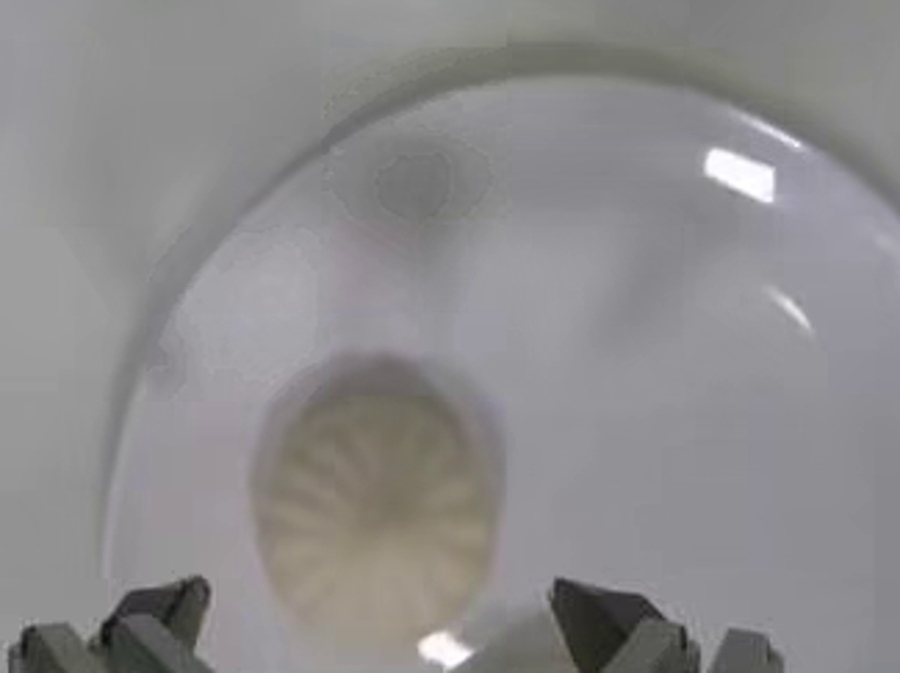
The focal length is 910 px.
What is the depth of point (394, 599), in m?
0.27
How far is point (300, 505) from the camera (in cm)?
27.8
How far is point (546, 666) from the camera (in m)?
0.32
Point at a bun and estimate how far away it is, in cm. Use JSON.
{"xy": [378, 494], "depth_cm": 27.3}
